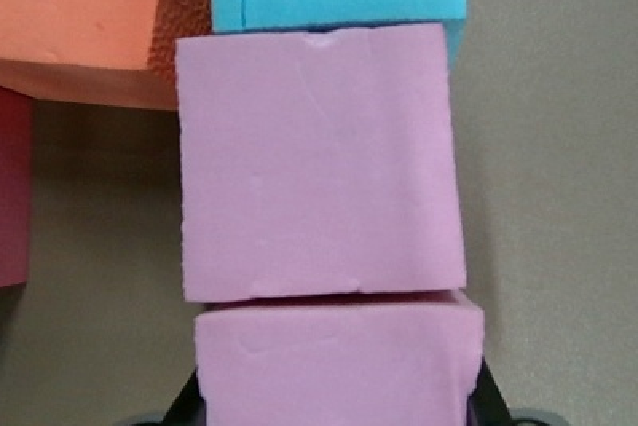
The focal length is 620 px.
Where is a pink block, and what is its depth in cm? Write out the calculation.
Position in the image: (316, 142)
Opposite edges: (181, 170), (452, 156)
Size in pixels = √((452 - 181)² + (170 - 156)²) = 271 px
True size ≈ 5.9 cm
Distance = focal length · true size / size in pixels = 620 · 5.9 / 271 = 13.5 cm
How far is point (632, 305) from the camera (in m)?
0.189
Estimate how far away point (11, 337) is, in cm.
19.1
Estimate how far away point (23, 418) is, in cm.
18.8
